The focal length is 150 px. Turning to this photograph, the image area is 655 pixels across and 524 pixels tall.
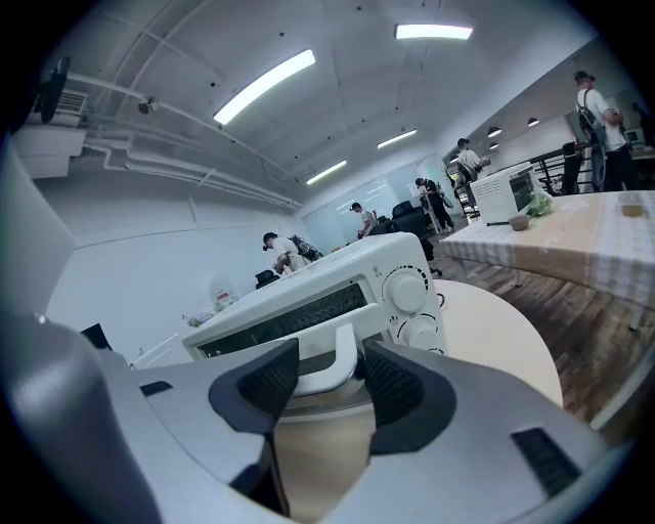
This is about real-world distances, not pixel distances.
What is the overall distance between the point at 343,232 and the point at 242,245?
3302 millimetres

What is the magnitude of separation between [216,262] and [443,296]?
2.768 metres

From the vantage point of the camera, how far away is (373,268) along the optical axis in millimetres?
159

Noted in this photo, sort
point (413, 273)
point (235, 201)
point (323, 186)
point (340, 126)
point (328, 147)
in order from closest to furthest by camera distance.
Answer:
point (413, 273) → point (235, 201) → point (340, 126) → point (328, 147) → point (323, 186)

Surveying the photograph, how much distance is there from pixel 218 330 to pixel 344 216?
207.86 inches

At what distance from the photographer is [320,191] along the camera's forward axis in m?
5.166

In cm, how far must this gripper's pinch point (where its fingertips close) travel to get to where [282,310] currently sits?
8.8

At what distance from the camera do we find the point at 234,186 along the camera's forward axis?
2458mm

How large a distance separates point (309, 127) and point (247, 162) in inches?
70.40

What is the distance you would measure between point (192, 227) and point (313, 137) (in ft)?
12.507

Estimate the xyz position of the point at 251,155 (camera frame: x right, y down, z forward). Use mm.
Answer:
(-1946, -2683, 3065)

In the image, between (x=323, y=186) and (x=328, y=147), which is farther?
(x=323, y=186)

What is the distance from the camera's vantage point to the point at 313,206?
532.3 cm

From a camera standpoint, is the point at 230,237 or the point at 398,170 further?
the point at 398,170

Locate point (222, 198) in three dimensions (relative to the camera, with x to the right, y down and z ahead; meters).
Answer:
(-2.250, -1.387, 2.681)

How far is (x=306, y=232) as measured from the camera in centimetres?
551.4

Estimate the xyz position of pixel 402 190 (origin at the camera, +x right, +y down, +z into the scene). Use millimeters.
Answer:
(2395, -2468, 4605)

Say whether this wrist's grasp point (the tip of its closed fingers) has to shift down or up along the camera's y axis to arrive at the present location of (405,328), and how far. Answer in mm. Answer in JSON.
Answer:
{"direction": "down", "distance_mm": 22}

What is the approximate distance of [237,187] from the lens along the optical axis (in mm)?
2536

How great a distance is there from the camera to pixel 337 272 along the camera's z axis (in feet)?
0.537

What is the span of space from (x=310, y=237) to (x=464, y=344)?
5485mm

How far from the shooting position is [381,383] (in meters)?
0.076

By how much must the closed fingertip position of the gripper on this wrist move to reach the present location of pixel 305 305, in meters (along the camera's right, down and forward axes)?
(-0.023, -0.005, 0.071)

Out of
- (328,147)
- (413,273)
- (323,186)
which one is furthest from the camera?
(323,186)

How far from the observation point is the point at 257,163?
3338 millimetres

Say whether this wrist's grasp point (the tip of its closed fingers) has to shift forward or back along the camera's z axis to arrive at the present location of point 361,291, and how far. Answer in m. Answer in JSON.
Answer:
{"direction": "forward", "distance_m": 0.066}

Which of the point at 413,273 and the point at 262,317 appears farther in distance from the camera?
the point at 262,317
